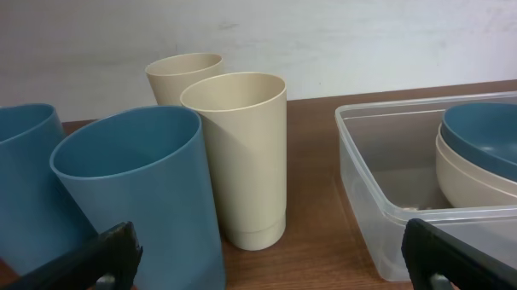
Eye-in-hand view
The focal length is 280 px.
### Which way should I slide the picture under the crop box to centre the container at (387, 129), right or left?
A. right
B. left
B

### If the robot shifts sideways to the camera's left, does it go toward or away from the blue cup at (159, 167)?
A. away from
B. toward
B

